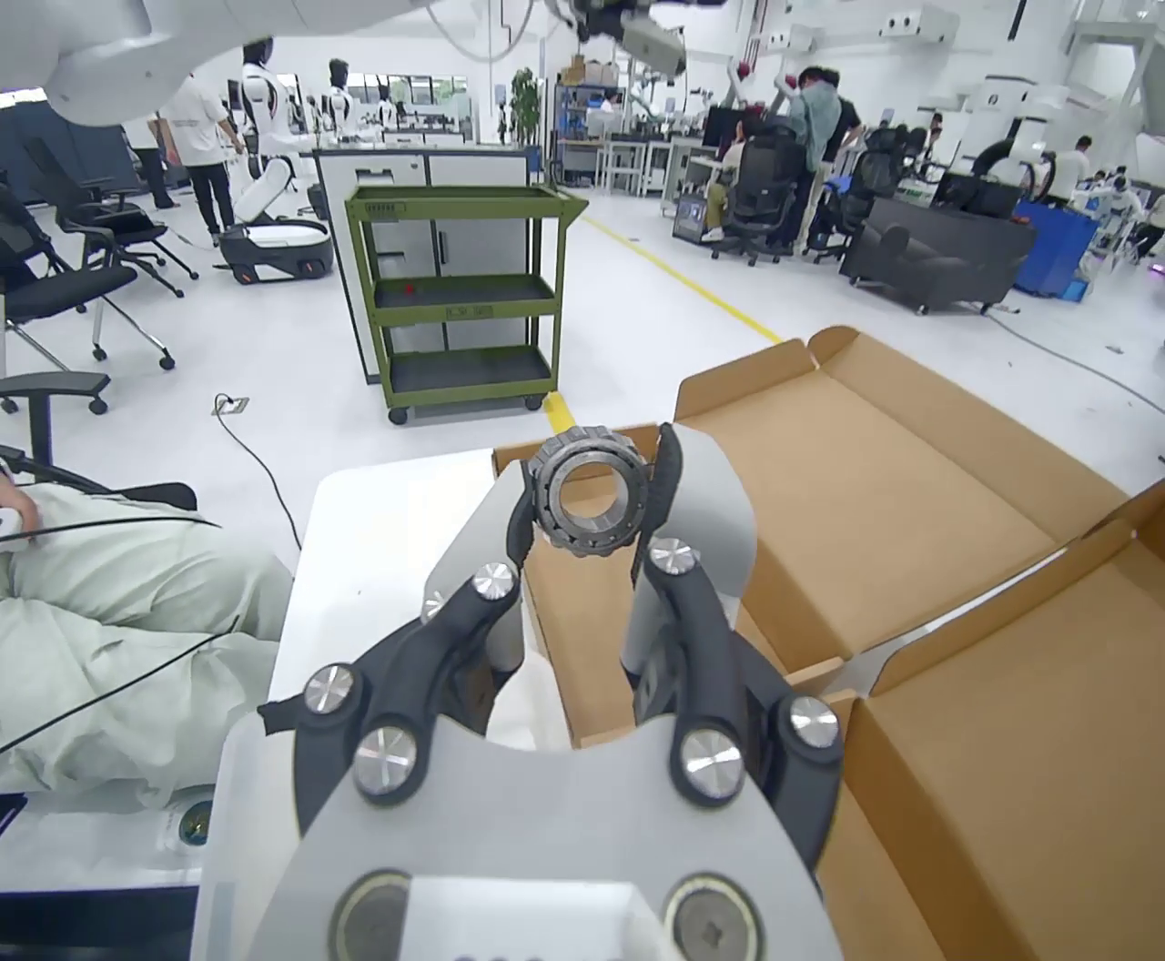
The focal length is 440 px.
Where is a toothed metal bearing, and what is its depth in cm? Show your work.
Pixel: (576, 449)
Edge pixels: (588, 428), (588, 554)
Span in the image = 554 - 428 = 126 px
Physical span ≈ 3.6 cm
Distance from the camera = focal length · physical span / span in the image = 440 · 3.6 / 126 = 12.6 cm
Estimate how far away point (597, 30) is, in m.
0.29
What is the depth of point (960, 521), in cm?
35.1
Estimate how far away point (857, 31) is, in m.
4.14
